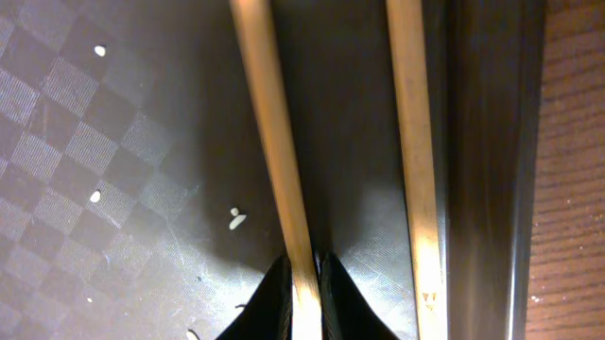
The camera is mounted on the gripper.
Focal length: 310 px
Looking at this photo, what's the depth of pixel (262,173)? The camera is 8.8 cm from pixel (262,173).
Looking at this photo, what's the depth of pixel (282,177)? The camera is 8.2 cm from pixel (282,177).
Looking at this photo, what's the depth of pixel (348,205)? The camera is 8.9 cm from pixel (348,205).
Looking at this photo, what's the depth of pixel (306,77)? The camera is 8.0 cm from pixel (306,77).
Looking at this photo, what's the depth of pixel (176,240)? The camera is 9.6 cm from pixel (176,240).
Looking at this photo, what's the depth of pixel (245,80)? The camera is 8.1 cm from pixel (245,80).
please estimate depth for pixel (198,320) Its depth is about 10.4 cm.
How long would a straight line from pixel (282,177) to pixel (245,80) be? That's roughly 2.7 cm.
